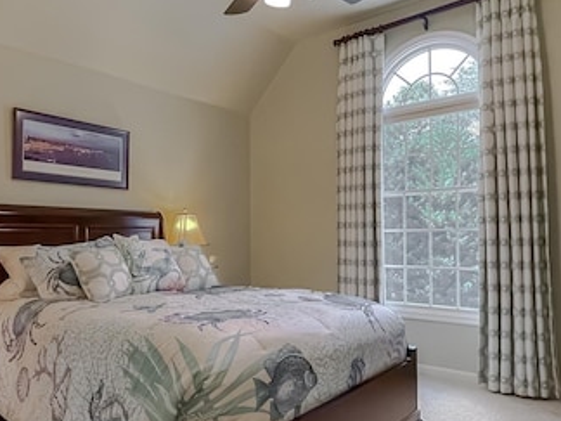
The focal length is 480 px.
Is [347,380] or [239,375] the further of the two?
[347,380]

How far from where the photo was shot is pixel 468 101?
419 cm

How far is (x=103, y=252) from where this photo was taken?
2.80 meters

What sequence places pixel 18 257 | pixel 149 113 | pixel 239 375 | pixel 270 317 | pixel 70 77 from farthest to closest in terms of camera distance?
pixel 149 113, pixel 70 77, pixel 18 257, pixel 270 317, pixel 239 375

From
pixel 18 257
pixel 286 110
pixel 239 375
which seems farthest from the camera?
pixel 286 110

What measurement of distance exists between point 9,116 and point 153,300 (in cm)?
178

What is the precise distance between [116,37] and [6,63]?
878 millimetres

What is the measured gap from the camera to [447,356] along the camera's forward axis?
4114 mm

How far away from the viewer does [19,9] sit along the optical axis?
3.06 metres

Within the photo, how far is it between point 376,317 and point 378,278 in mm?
1775

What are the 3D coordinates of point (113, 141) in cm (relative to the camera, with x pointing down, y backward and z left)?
(-57, -384, 142)

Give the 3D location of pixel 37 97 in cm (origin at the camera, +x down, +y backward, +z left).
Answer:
(-83, -334, 182)

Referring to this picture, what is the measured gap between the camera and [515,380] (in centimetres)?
365

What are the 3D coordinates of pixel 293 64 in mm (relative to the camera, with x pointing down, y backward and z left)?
(-1487, -5062, -84)

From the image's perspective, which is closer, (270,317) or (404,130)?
(270,317)

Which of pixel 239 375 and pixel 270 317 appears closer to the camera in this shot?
pixel 239 375

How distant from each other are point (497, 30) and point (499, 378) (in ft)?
8.47

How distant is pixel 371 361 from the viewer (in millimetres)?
2368

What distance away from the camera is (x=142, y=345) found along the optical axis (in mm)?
1730

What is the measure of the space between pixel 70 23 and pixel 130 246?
1714 millimetres

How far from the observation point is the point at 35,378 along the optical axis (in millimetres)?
2110

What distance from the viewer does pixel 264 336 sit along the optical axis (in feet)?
6.06

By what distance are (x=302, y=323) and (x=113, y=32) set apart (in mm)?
2785
